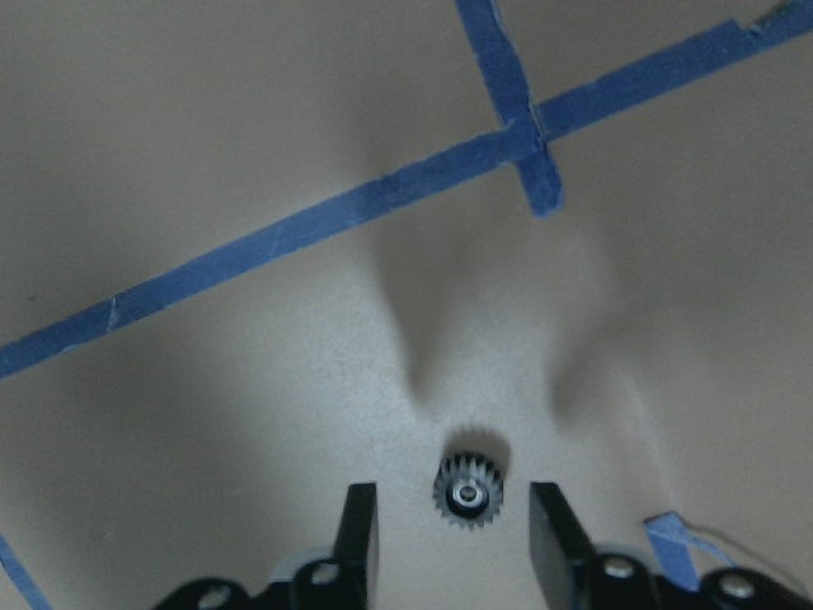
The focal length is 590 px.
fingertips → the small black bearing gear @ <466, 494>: 3.0 cm
